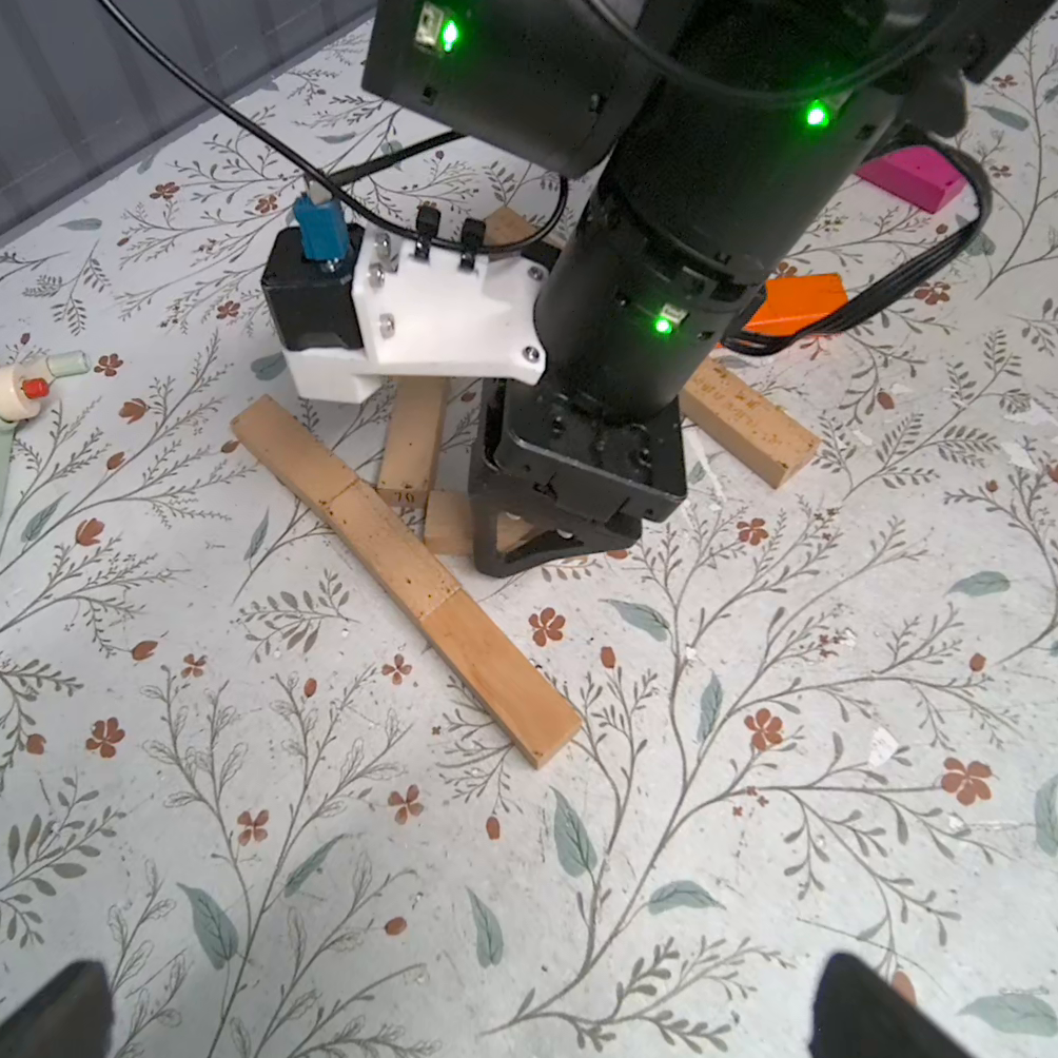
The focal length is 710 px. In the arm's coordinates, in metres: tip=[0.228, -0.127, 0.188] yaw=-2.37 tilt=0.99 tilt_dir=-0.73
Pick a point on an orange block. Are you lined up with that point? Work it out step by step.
Orange block: pixel (797, 291)
Spot straight below the gripper: (510, 1008)
Gap right in the image ~ 0.160 m
Gap up in the image ~ 0.301 m
Image right, in the arm's axes = (cos(yaw), sin(yaw)) = (cos(-2.37), sin(-2.37)) = (-0.717, -0.697)
Image up, in the arm's axes = (-sin(yaw), cos(yaw)) = (0.697, -0.717)
Move = gap right * image right + gap up * image up = 0.160 * (-0.717, -0.697) + 0.301 * (0.697, -0.717) = (0.095, -0.327) m
New position = tip + move = (0.228, -0.127) + (0.095, -0.327) = (0.323, -0.454) m
Length of the move = sqrt(0.095**2 + (-0.327)**2) = 0.341 m
Lined up (within 0.02 m)? 0.341 >= 0.02, so no
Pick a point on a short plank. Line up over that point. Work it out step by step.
Short plank: pixel (536, 717)
Spot straight below the gripper: (510, 1008)
Gap right in the image ~ 0.015 m
Gap up in the image ~ 0.094 m
Image right, in the arm's axes = (cos(yaw), sin(yaw)) = (cos(-2.37), sin(-2.37)) = (-0.717, -0.697)
Image up, in the arm's axes = (-sin(yaw), cos(yaw)) = (0.697, -0.717)
Move = gap right * image right + gap up * image up = 0.015 * (-0.717, -0.697) + 0.094 * (0.697, -0.717) = (0.055, -0.078) m
New position = tip + move = (0.228, -0.127) + (0.055, -0.078) = (0.283, -0.205) m
Length of the move = sqrt(0.055**2 + (-0.078)**2) = 0.095 m
Already lined up (within 0.02 m)? 0.095 >= 0.02, so no
